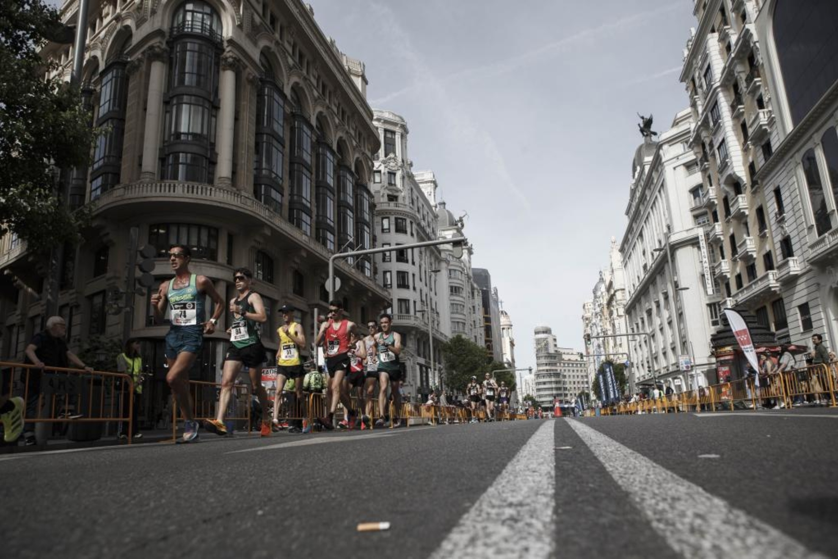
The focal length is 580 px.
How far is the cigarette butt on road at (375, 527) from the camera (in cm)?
143.2
